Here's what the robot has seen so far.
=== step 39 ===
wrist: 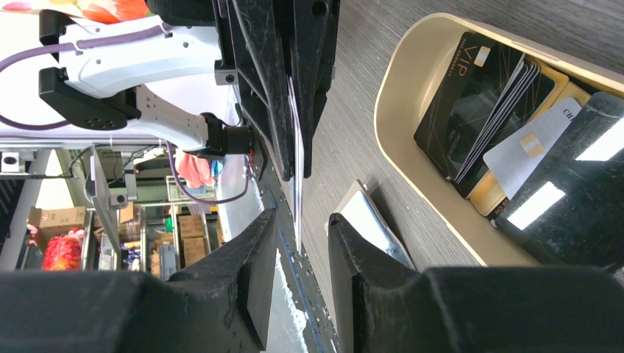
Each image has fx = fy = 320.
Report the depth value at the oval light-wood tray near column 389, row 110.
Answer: About 0.252 metres.
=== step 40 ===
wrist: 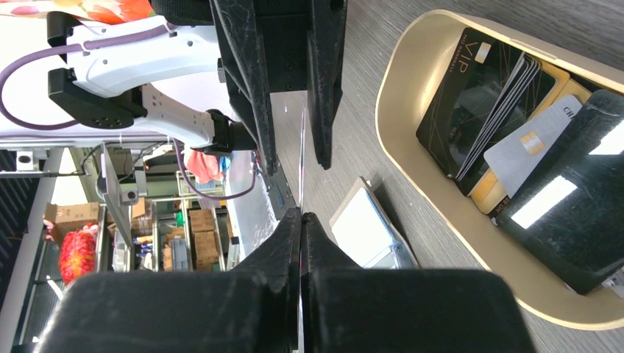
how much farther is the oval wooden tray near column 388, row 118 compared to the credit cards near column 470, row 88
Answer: About 0.050 metres.
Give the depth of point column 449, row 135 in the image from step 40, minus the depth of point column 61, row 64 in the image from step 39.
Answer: -0.098 metres.
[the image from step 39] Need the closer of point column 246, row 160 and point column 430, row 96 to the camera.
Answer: Point column 430, row 96.
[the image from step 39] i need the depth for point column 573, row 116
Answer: About 0.151 metres.
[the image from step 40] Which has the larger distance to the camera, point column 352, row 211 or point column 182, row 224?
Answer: Point column 182, row 224.
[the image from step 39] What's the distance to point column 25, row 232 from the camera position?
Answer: About 3.649 metres.
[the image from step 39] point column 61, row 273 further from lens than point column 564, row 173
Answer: No.
